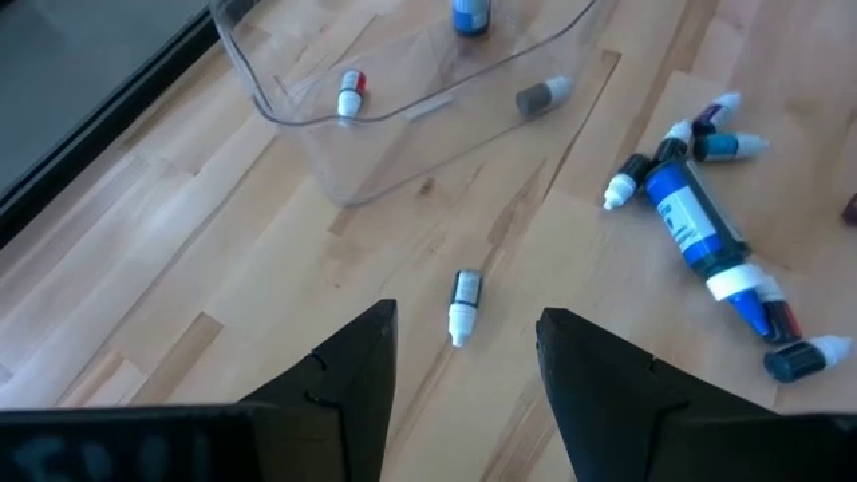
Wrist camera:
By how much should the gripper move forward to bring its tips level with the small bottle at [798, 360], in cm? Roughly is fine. around 11 centimeters
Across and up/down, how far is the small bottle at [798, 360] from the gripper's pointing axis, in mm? 200 millimeters right / 91 millimeters down
